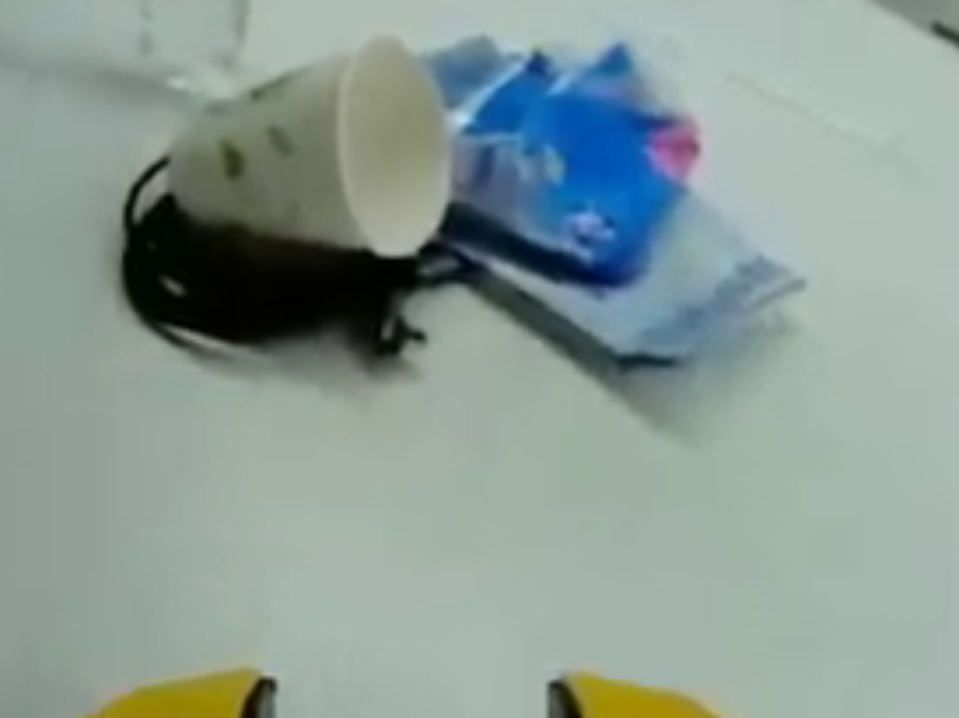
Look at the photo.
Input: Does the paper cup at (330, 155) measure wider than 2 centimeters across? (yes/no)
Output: yes
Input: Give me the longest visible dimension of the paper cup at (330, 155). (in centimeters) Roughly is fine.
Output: 10 centimeters
